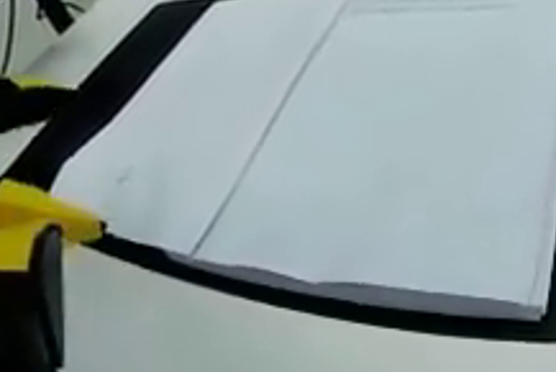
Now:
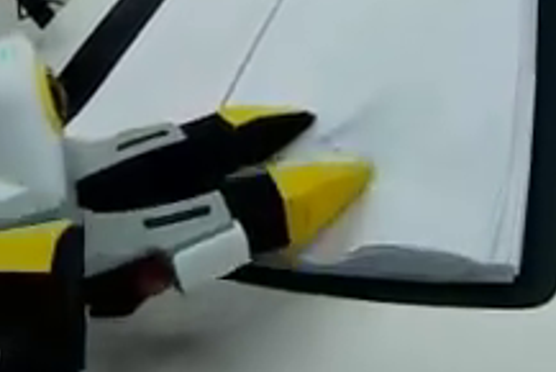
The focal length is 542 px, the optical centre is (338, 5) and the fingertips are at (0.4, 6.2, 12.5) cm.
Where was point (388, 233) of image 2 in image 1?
[418, 272]
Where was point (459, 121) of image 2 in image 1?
[494, 175]
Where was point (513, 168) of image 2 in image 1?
[543, 220]
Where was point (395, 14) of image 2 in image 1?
[434, 68]
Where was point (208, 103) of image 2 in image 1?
[247, 135]
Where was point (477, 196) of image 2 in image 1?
[508, 244]
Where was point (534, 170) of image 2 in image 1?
out of view
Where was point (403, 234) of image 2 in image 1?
[432, 274]
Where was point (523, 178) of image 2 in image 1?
[552, 229]
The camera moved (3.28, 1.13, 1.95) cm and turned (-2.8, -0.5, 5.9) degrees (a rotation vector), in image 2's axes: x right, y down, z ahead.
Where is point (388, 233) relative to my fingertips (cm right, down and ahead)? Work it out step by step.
Match in image 1: (418, 272)
Lens distortion: too large to triangulate
Depth ≈ 20.1 cm
Right of the camera ≈ 2.0 cm
Down from the camera ≈ 9.1 cm
From the fingertips = (right, down, depth) − fingertips = (2.0, 9.1, 20.1) − (0.4, 6.2, 12.5) = (1.6, 2.9, 7.6) cm
Between the fingers? no
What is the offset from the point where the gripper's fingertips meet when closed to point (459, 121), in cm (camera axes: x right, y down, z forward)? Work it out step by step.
Match in image 1: (494, 175)
Lens distortion: too large to triangulate
Depth ≈ 23.2 cm
Right of the camera ≈ 5.4 cm
Down from the camera ≈ 5.2 cm
From the fingertips = (right, down, depth) − fingertips = (5.4, 5.2, 23.2) − (0.4, 6.2, 12.5) = (5.0, -1.0, 10.7) cm
Between the fingers? no
